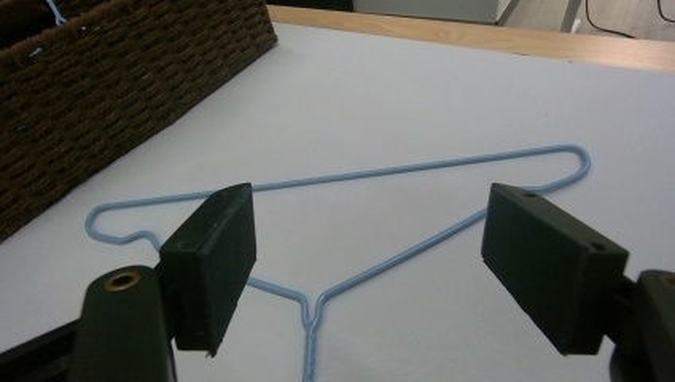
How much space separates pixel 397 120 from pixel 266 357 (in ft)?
0.716

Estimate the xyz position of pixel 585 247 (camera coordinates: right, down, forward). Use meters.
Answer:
(0.048, 0.011, 0.067)

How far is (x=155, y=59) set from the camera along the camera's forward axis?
0.341 metres

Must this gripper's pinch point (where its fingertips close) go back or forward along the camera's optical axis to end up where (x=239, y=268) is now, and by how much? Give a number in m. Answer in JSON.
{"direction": "back", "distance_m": 0.026}

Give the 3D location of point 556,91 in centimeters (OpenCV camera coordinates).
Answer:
(19.1, -8.6, 29.9)

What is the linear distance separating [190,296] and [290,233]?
0.179 m

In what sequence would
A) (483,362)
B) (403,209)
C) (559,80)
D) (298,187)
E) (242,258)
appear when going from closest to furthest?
(242,258)
(483,362)
(403,209)
(298,187)
(559,80)

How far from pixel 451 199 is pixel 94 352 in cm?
22.5

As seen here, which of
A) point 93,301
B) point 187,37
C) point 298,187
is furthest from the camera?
point 187,37

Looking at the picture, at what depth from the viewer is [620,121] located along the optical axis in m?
0.263

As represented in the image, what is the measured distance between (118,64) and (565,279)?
0.375m

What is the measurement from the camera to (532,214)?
8.1cm

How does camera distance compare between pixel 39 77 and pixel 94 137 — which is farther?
pixel 94 137

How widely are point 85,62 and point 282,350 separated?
0.293 meters

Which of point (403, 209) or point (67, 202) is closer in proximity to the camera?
point (403, 209)

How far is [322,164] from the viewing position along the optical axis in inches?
11.43

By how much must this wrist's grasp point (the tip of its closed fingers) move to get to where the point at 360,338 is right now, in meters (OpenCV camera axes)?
(0.004, 0.075, 0.079)

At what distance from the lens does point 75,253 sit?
272 mm

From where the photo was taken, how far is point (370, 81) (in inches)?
14.20

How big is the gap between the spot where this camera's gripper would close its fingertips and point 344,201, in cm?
14.7

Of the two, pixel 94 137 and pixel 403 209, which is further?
pixel 94 137

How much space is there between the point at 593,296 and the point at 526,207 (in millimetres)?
24

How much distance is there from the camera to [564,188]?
9.14 inches

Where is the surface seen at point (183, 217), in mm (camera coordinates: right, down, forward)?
(-123, 21, 277)

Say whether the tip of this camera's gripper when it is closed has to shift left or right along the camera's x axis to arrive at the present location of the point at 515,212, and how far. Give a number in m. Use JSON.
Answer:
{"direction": "right", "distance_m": 0.036}

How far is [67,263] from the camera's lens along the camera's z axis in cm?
26.7

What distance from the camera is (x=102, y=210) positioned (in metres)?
0.300
